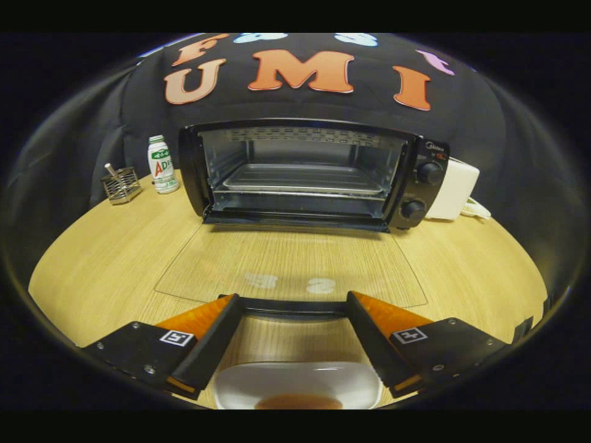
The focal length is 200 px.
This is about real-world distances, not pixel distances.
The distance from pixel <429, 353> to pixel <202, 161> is 12.5 in.
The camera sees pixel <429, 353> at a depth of 2.1 in.
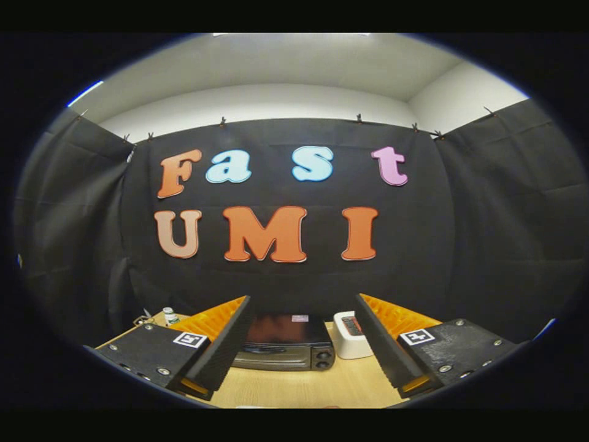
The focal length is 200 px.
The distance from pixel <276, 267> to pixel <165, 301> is 29.5 in.
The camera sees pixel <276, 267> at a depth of 35.6 in.
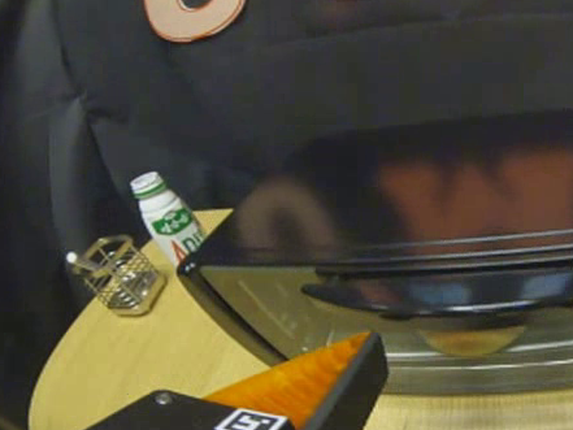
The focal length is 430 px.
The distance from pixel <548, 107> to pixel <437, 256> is 22.1 in.
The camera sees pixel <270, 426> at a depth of 3.5 in.
